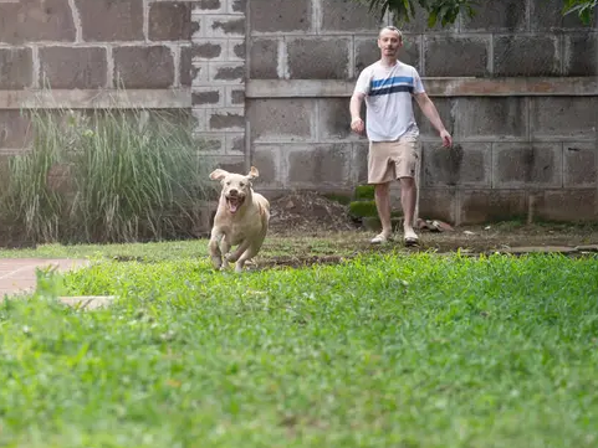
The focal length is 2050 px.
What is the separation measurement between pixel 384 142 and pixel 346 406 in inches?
494

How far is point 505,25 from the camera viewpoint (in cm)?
2165

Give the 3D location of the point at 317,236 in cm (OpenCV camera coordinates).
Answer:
(18, 12, 2032)

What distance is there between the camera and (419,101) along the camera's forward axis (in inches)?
747

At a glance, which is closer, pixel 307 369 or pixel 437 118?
pixel 307 369

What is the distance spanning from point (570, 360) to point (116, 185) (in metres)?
12.7

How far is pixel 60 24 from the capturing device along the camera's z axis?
22176 mm

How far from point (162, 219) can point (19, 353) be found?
13.6 metres

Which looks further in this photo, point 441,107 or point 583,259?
point 441,107

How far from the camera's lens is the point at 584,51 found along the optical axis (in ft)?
70.7

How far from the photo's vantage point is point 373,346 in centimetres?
815

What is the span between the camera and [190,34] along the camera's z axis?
72.0 feet

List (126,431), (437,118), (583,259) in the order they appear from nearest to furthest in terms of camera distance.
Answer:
(126,431), (583,259), (437,118)

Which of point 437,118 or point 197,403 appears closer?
point 197,403

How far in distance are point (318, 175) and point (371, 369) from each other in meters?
14.6

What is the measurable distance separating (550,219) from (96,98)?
5.01m

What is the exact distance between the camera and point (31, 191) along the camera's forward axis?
66.5 ft

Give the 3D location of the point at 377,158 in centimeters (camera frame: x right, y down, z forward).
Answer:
(72, -61, 1888)

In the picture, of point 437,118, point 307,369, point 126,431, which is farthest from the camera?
point 437,118

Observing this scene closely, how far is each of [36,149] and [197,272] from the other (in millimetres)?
7048

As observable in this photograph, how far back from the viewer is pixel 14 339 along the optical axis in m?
7.87

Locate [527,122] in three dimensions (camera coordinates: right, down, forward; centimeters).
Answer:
(241, -108, 2166)

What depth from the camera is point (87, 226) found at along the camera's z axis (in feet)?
65.8
